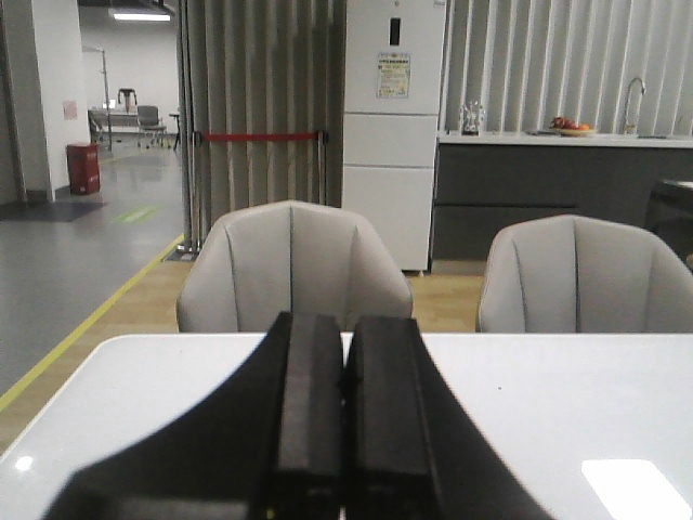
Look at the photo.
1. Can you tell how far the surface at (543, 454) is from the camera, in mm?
630 mm.
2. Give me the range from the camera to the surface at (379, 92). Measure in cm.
Looks like 318 cm.
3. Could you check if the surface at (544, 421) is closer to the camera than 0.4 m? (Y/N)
N
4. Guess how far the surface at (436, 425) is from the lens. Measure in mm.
Roughly 81 mm.
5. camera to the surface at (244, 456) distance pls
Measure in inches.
Roughly 3 in from the viewpoint.
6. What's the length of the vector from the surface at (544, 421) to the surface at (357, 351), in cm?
Around 68 cm.
